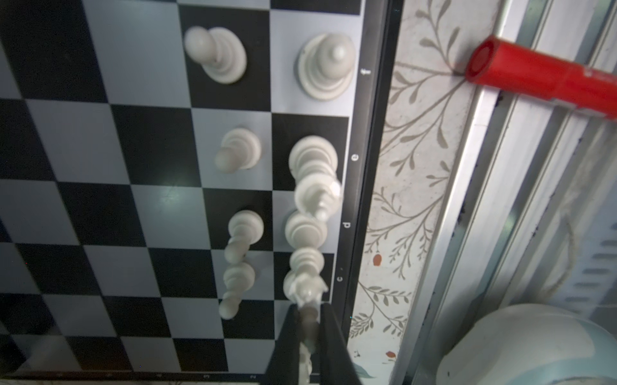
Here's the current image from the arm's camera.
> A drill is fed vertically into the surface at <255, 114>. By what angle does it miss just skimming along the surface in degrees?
~90°.
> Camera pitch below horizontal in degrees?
~67°.
